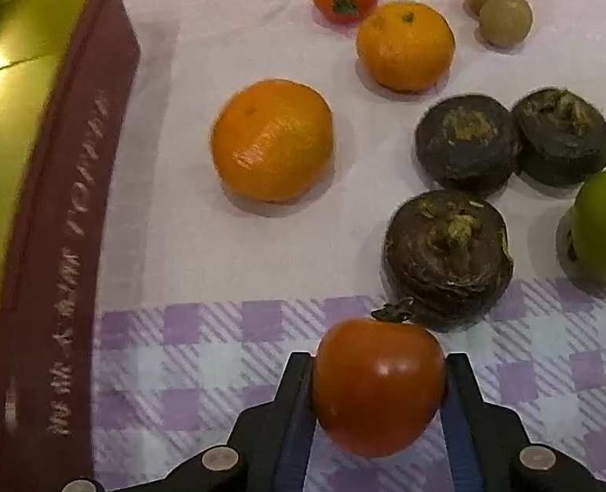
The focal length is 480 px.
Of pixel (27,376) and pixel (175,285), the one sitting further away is pixel (175,285).
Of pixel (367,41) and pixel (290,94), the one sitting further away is pixel (367,41).
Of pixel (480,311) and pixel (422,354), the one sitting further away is pixel (480,311).
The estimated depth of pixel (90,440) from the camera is 13.3 cm.
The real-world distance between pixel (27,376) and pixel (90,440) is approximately 3.8 cm.
